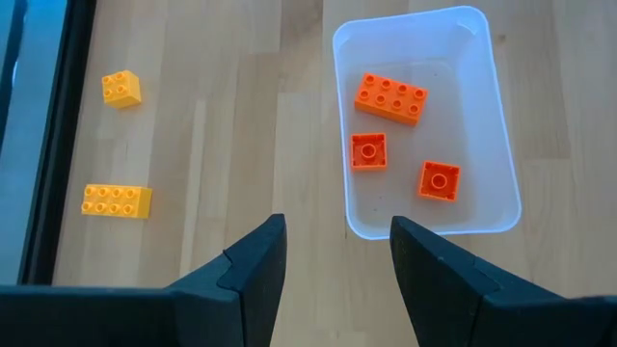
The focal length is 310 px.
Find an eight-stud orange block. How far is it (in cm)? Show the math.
Location: (390, 99)
Edge pixels: (357, 89), (422, 108)
Size in the image = √((422 - 357)² + (108 - 89)²) = 68 px
True size ≈ 6.4 cm
Distance = focal length · true size / size in the image = 310 · 6.4 / 68 = 29.2 cm
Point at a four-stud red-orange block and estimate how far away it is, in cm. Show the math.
Location: (369, 149)
Edge pixels: (369, 134), (369, 170)
Size in the image = 170 - 134 = 36 px
True size ≈ 3.6 cm
Distance = focal length · true size / size in the image = 310 · 3.6 / 36 = 31.0 cm
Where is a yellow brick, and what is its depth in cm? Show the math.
Location: (120, 83)
Edge pixels: (117, 73), (124, 106)
Size in the image = √((124 - 117)² + (106 - 73)²) = 34 px
True size ≈ 3.7 cm
Distance = focal length · true size / size in the image = 310 · 3.7 / 34 = 33.7 cm
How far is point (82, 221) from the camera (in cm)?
34.3
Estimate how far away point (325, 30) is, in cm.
34.8
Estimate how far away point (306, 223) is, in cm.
31.0
